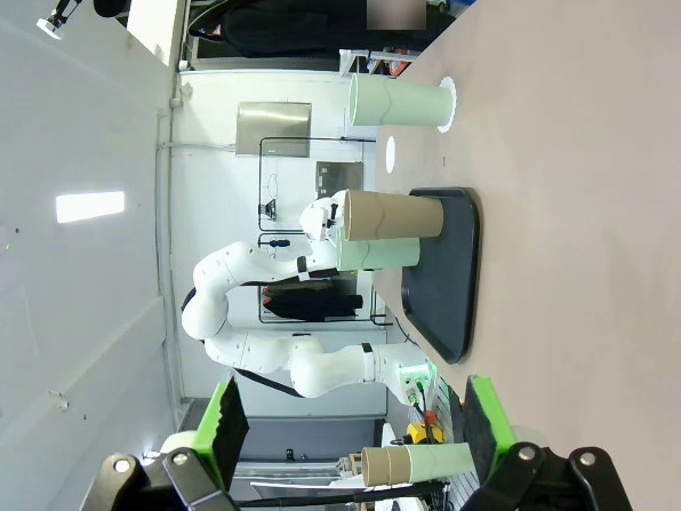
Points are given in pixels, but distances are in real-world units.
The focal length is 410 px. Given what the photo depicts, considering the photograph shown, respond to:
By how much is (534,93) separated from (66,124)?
107.25 inches

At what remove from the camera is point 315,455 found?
5037mm

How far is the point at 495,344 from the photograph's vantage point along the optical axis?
0.485 metres

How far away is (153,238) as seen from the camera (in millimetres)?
3954

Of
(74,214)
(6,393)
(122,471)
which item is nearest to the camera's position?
(122,471)

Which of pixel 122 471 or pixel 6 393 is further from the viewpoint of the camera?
pixel 6 393

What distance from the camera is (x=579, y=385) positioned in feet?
1.031

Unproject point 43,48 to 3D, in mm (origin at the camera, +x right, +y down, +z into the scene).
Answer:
(-1699, -1205, 1727)

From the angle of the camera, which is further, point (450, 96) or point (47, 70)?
point (47, 70)

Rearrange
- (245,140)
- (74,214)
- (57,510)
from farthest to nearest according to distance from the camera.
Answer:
(245,140)
(74,214)
(57,510)

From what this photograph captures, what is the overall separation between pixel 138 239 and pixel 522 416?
3785 millimetres

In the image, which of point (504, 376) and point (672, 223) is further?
point (504, 376)

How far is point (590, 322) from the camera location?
1.011 feet

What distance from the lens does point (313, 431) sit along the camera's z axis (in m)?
5.001

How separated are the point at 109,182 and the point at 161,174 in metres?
1.143

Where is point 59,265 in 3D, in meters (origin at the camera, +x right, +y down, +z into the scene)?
(-1.768, 0.046, 2.200)

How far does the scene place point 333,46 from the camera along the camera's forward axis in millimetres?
2315

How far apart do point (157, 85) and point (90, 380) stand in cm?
287.4

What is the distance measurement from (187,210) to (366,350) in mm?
3681

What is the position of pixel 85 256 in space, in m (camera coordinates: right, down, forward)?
(-1.794, -0.009, 2.537)

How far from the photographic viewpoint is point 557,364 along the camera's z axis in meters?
0.352

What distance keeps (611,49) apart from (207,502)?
1.259ft

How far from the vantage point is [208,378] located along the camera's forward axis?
15.228 feet
